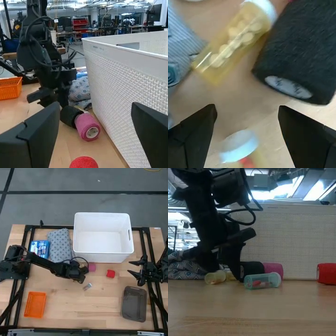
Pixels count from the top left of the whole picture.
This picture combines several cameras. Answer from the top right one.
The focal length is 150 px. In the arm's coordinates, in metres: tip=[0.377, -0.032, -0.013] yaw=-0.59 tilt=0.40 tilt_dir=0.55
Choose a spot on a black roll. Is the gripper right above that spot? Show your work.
Black roll: pixel (311, 49)
Spot straight below the gripper: (244, 111)
Offset right in the image ≈ 0.028 m
Offset up in the image ≈ 0.038 m
Image right, in the arm's axes = (cos(yaw), sin(yaw)) = (cos(-0.59), sin(-0.59)) = (0.831, -0.556)
Image up, in the arm's axes = (-sin(yaw), cos(yaw)) = (0.556, 0.831)
Move = offset right * image right + offset up * image up = 0.028 * (0.831, -0.556) + 0.038 * (0.556, 0.831) = (0.044, 0.016) m
Target = tip + move = (0.377, -0.032) + (0.044, 0.016) = (0.421, -0.016) m
Length of the move = sqrt(0.044^2 + 0.016^2) = 0.047 m
Lined up (within 0.02 m)? 0.047 >= 0.02, so no
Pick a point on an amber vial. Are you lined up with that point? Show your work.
Amber vial: pixel (236, 39)
Spot straight below the gripper: (244, 111)
Offset right in the image ≈ -0.009 m
Offset up in the image ≈ 0.047 m
Image right, in the arm's axes = (cos(yaw), sin(yaw)) = (cos(-0.59), sin(-0.59)) = (0.831, -0.556)
Image up, in the arm's axes = (-sin(yaw), cos(yaw)) = (0.556, 0.831)
Move = offset right * image right + offset up * image up = -0.009 * (0.831, -0.556) + 0.047 * (0.556, 0.831) = (0.019, 0.044) m
Target = tip + move = (0.377, -0.032) + (0.019, 0.044) = (0.396, 0.012) m
Length of the move = sqrt(0.019^2 + 0.044^2) = 0.048 m
Lined up (within 0.02 m)? 0.048 >= 0.02, so no
